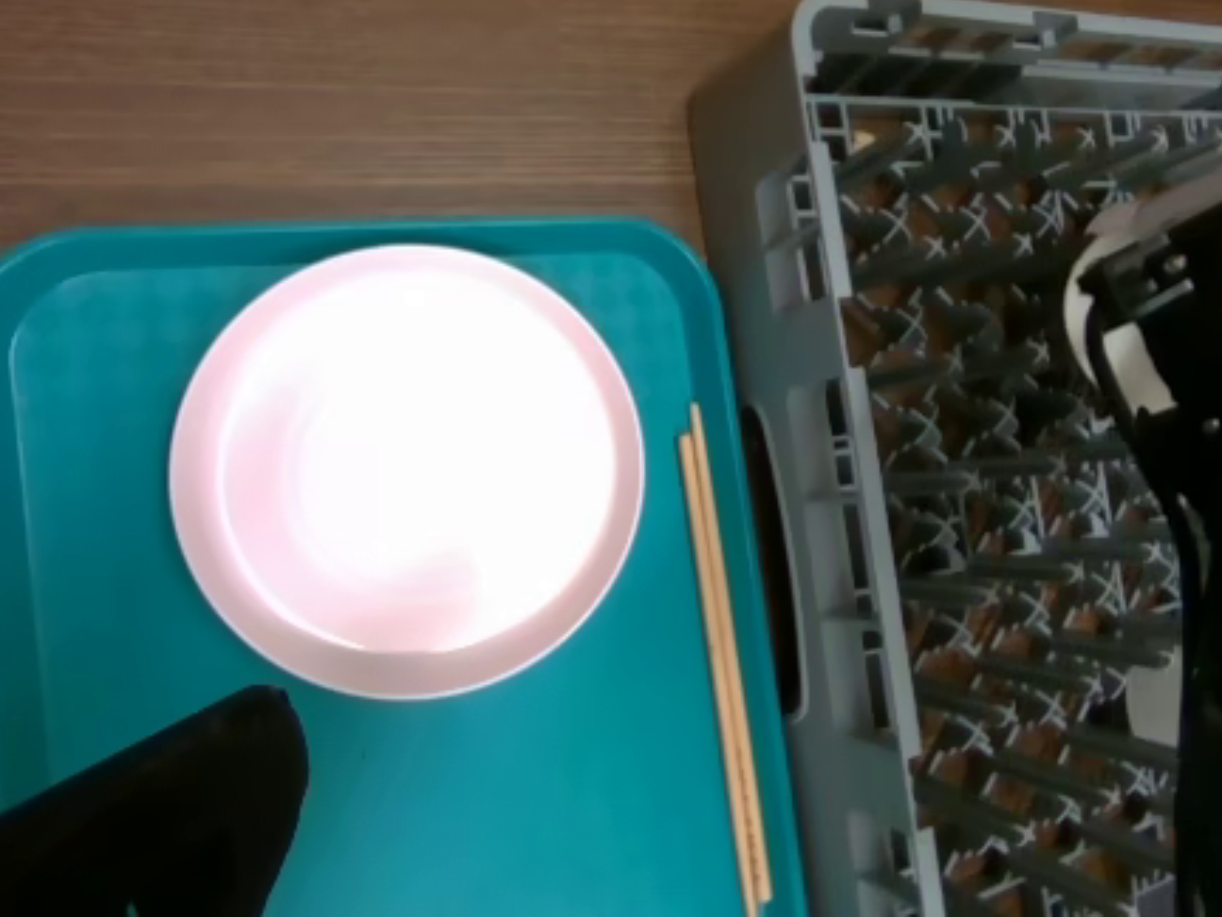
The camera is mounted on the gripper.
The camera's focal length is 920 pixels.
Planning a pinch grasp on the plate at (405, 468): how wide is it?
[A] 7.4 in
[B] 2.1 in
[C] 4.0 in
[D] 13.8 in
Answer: [A] 7.4 in
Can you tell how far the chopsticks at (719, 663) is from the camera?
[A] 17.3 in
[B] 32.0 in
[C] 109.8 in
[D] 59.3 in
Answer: [A] 17.3 in
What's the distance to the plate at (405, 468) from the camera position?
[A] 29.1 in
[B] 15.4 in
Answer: [B] 15.4 in
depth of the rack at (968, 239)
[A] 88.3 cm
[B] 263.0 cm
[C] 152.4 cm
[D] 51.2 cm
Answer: [D] 51.2 cm
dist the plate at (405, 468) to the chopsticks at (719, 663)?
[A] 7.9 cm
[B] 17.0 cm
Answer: [B] 17.0 cm
